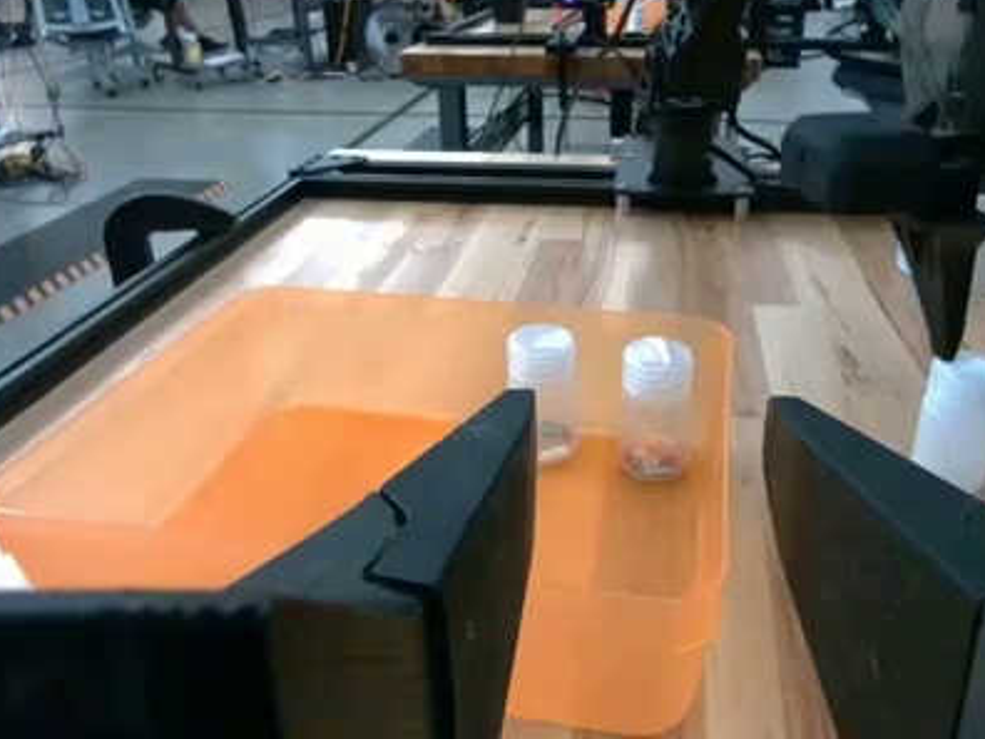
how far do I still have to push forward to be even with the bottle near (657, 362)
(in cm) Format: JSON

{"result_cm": 23.8}

